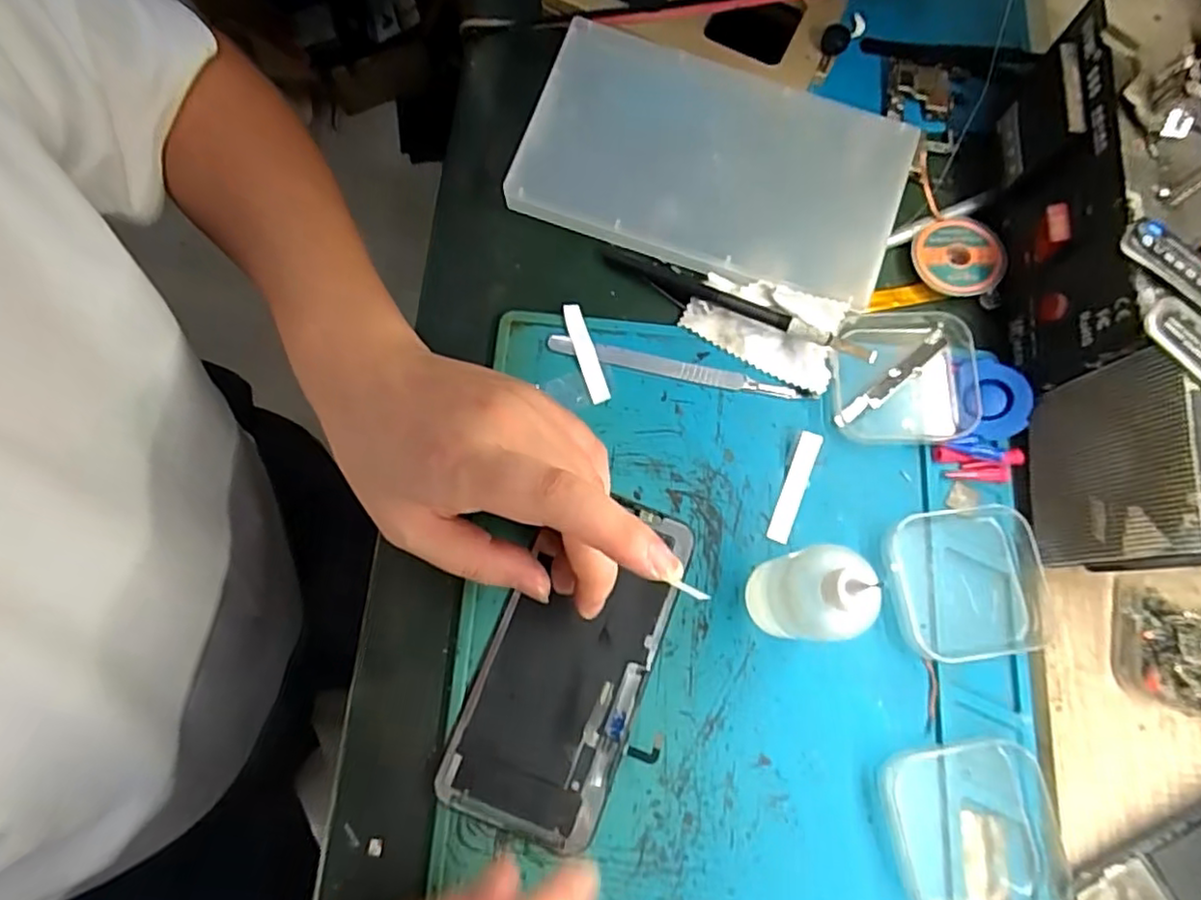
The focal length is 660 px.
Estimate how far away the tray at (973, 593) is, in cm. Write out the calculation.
Endpoints: (884, 583), (1044, 583)
Physical size: about 7.0 cm
Size in the image = 1044 - 884 = 160 px
Distance = focal length * physical size / size in the image = 660 * 7.0 / 160 = 28.9 cm
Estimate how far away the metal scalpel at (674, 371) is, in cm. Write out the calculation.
Endpoints: (546, 342), (803, 396)
Physical size: about 12.6 cm
Size in the image = sqrt((803 - 546)^2 + (396 - 342)^2) = 263 px
Distance = focal length * physical size / size in the image = 660 * 12.6 / 263 = 31.6 cm
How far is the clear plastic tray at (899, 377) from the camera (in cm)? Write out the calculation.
Endpoints: (831, 377), (978, 377)
Physical size: about 7.0 cm
Size in the image = 978 - 831 = 147 px
Distance = focal length * physical size / size in the image = 660 * 7.0 / 147 = 31.4 cm
